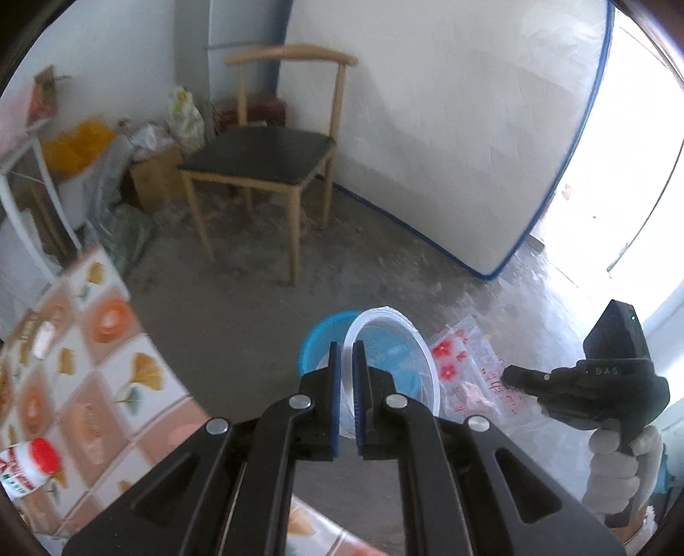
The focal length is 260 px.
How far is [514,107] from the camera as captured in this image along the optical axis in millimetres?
576

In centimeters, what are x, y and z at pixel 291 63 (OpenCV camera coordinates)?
(-26.1, -117.3, 99.5)

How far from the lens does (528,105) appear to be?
53.7cm

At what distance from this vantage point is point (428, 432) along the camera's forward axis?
0.065 m

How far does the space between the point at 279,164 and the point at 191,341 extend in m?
0.576

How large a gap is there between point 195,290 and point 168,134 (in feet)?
3.009

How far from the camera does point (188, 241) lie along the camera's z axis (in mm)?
948

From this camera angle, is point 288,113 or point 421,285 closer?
point 421,285

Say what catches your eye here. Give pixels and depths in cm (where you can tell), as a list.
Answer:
- clear round plastic container [398,355]
- patterned cloth [86,364]
- red-capped bottle [34,466]
- blue mesh basket [319,338]
- wooden chair [265,158]: 62.6 cm

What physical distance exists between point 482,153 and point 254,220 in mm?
949

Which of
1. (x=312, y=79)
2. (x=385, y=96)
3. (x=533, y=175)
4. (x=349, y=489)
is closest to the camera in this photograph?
(x=349, y=489)

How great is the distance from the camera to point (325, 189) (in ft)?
3.068

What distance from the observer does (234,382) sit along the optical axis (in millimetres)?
654

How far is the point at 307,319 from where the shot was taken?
0.812 metres

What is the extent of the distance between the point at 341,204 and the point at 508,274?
34.21 inches

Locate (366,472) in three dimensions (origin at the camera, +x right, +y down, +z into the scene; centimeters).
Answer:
(6.4, 48.2, 56.0)

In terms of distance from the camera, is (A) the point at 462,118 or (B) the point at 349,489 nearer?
(B) the point at 349,489

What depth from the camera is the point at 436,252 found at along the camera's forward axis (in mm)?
1089
